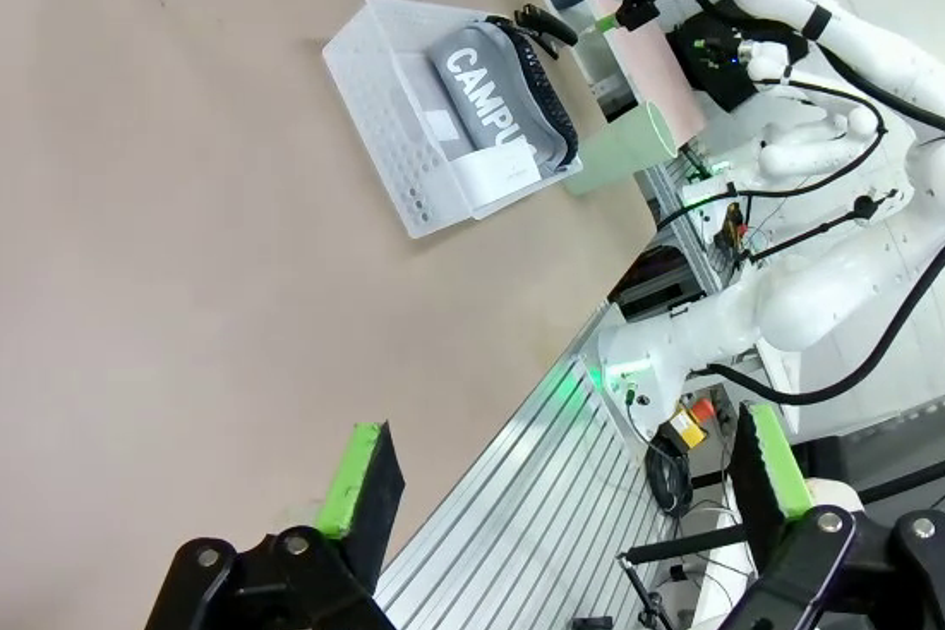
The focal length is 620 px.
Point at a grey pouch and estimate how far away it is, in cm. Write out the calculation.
Pixel: (489, 67)
Endpoints: (464, 123), (548, 80)
Span in the image = √((548 − 464)² + (123 − 80)²) = 94 px
Actual span ≈ 10.5 cm
Distance = focal length × actual span / span in the image = 620 × 10.5 / 94 = 69.3 cm
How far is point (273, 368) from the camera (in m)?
0.374
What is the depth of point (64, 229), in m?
0.282
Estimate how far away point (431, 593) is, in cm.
56.1
